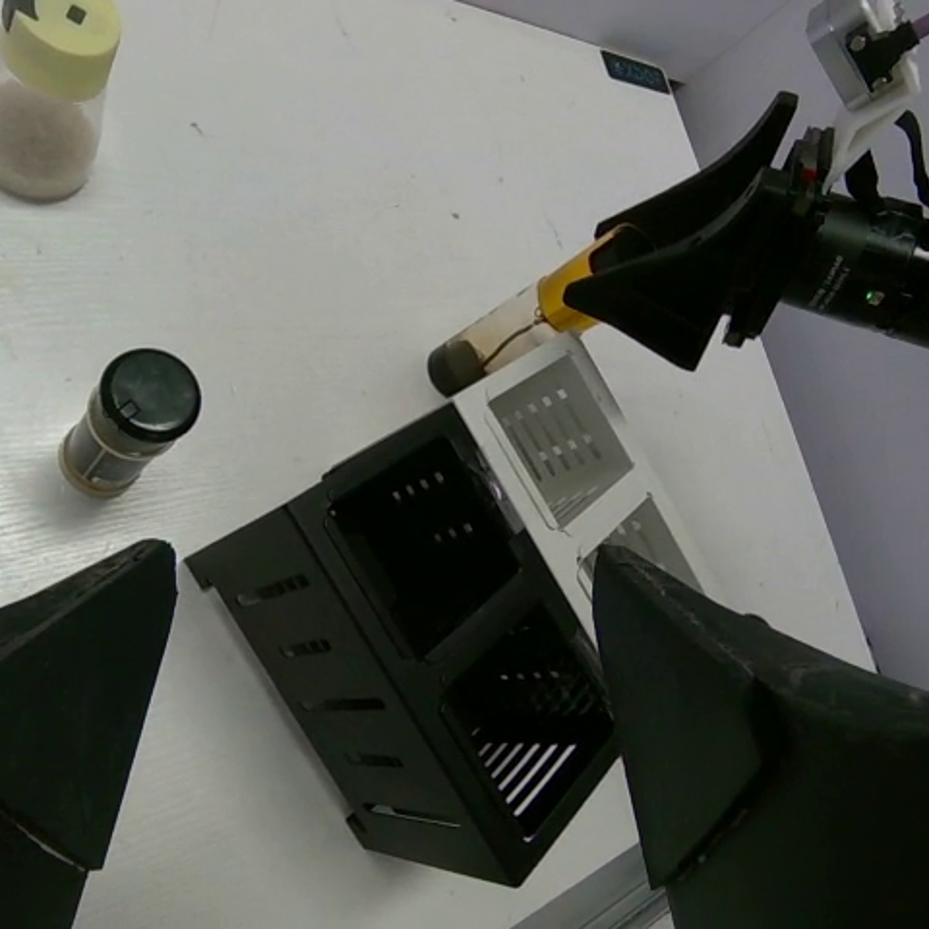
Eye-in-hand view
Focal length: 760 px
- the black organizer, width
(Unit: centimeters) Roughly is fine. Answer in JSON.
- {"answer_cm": 15}
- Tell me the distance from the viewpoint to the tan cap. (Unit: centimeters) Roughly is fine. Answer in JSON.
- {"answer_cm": 33}
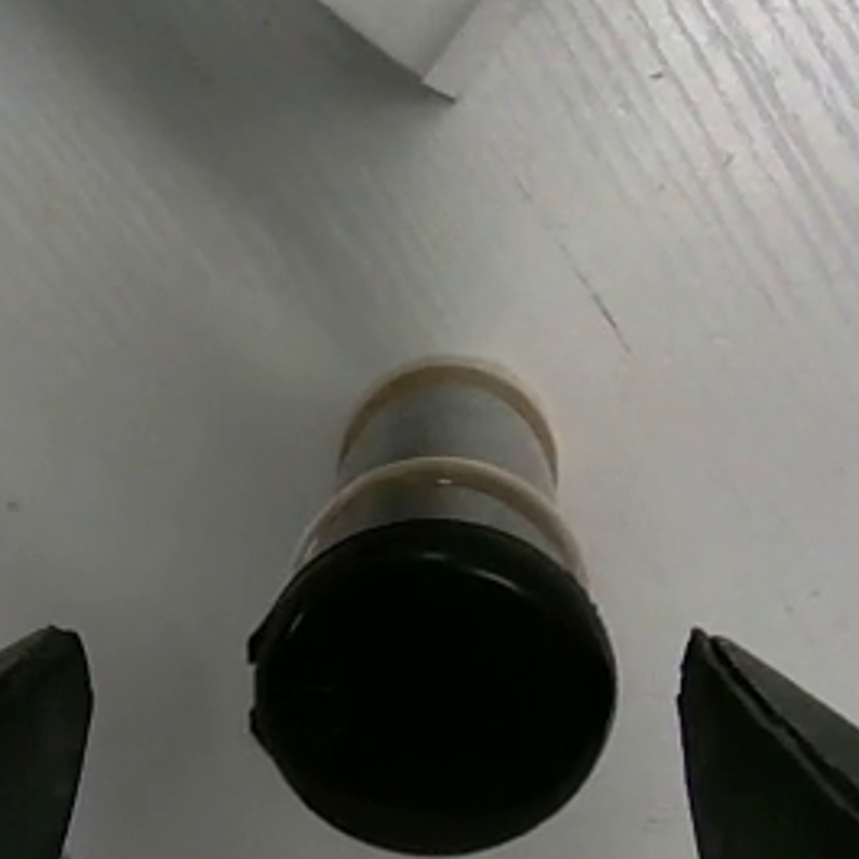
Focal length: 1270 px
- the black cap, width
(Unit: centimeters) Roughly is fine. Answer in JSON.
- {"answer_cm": 4}
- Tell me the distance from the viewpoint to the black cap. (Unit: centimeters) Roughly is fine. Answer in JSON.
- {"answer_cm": 14}
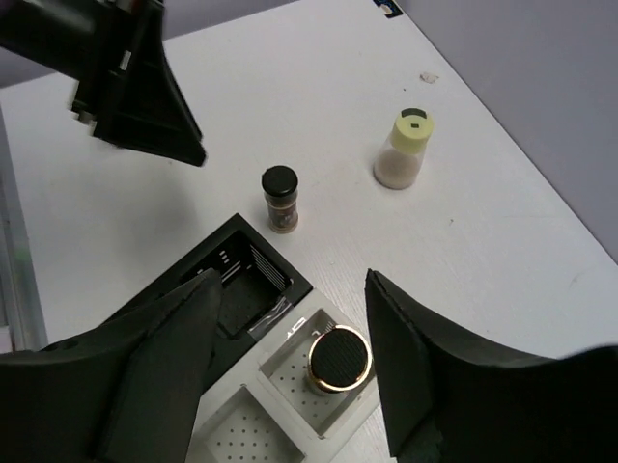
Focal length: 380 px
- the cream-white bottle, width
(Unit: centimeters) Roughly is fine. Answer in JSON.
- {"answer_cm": 5}
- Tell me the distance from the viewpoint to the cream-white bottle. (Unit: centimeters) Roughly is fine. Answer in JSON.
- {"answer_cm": 49}
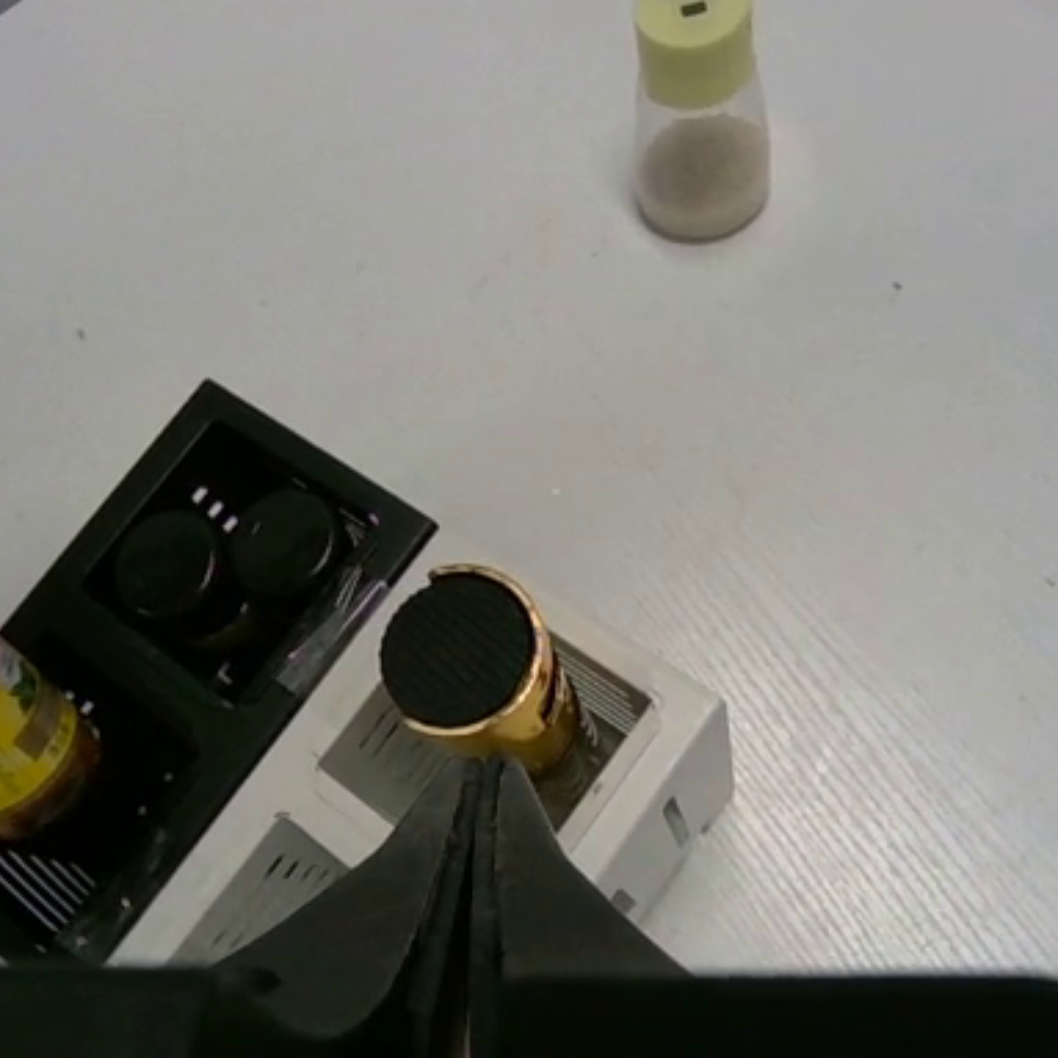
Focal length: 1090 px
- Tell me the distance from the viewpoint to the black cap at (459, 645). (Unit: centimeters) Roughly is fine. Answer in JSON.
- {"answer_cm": 26}
